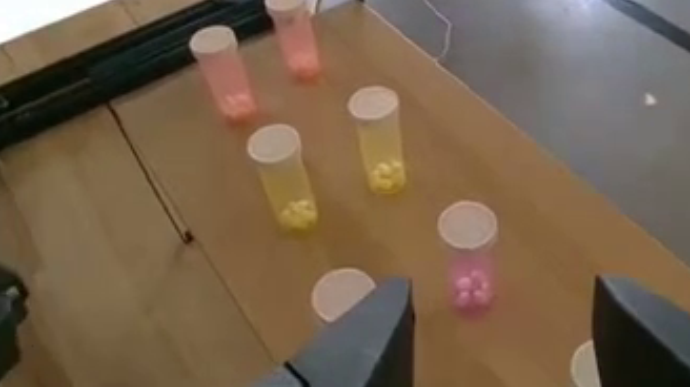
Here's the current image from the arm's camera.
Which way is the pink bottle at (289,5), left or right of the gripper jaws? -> left
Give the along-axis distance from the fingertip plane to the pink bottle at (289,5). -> about 341 mm
